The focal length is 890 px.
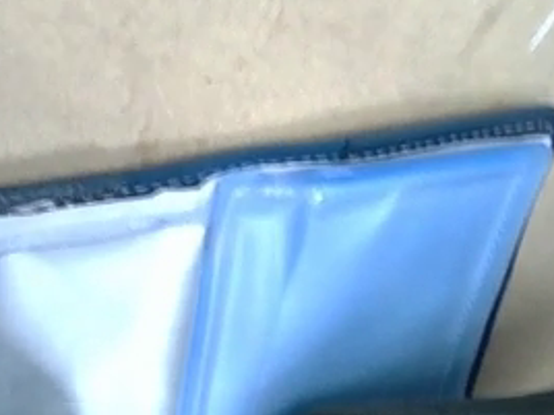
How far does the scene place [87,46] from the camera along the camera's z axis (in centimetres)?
12.3

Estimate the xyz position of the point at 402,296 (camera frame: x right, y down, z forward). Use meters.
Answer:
(0.024, 0.018, 0.182)

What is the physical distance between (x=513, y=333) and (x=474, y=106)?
7.4 cm

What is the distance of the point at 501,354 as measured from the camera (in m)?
0.235

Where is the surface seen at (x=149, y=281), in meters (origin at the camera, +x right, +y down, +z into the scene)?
(-0.021, 0.012, 0.144)

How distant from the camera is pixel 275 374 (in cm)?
17.1

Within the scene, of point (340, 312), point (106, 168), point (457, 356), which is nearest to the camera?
point (106, 168)

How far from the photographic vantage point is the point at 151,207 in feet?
0.455

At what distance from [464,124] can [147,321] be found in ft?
0.239

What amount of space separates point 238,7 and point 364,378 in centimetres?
8.5

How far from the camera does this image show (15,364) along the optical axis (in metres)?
0.133

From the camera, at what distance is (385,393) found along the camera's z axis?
0.192 metres

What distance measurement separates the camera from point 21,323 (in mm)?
131

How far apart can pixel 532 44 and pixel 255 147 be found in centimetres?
6.6

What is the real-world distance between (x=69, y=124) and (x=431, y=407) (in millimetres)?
91

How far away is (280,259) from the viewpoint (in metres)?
0.159

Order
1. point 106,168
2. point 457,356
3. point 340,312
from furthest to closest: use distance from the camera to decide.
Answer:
point 457,356 > point 340,312 > point 106,168

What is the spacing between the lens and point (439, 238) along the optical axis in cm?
18.1

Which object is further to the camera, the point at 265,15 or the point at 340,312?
the point at 340,312

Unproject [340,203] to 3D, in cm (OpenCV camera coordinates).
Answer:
(1.0, 0.0, 16.1)

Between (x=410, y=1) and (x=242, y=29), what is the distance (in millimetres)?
35

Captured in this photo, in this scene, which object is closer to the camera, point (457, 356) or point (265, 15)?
point (265, 15)
